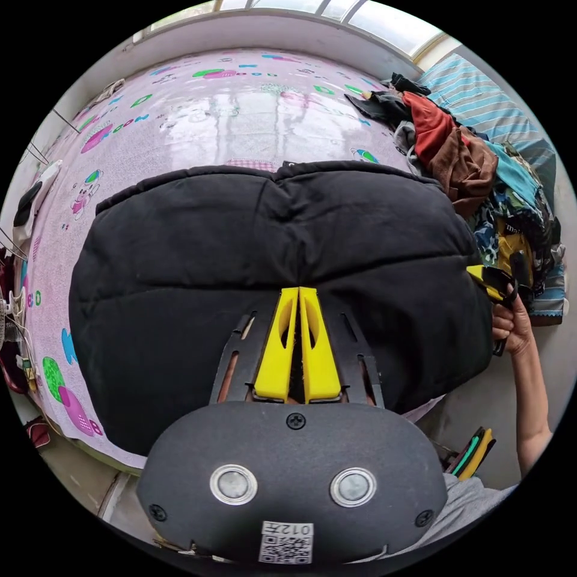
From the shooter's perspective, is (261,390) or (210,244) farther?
(210,244)

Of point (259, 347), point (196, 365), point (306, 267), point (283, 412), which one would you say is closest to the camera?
point (283, 412)

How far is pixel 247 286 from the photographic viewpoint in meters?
0.14

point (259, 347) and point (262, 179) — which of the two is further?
point (262, 179)

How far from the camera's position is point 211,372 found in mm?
114

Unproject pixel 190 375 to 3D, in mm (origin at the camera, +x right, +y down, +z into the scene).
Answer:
(-77, 65, 109)

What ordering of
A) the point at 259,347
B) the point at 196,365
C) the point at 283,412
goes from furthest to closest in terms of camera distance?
the point at 196,365
the point at 259,347
the point at 283,412

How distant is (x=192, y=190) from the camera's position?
0.15m

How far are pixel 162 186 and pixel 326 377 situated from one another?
25.3 centimetres

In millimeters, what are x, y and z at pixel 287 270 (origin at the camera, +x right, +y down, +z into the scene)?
(-2, -20, 154)

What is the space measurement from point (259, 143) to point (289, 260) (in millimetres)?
266

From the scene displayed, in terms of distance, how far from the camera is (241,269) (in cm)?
13.9

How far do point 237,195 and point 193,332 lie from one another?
5.55 inches

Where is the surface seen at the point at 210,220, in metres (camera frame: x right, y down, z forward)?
(-0.076, -0.070, 0.144)

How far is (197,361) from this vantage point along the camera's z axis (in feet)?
0.37

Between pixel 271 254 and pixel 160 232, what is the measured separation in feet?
0.37

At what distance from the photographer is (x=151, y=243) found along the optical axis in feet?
0.41

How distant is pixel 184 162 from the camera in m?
0.20

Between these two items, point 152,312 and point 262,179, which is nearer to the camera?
point 152,312

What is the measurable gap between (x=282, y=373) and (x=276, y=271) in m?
0.10

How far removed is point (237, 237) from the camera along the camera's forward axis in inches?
5.72

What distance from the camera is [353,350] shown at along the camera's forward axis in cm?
7.6
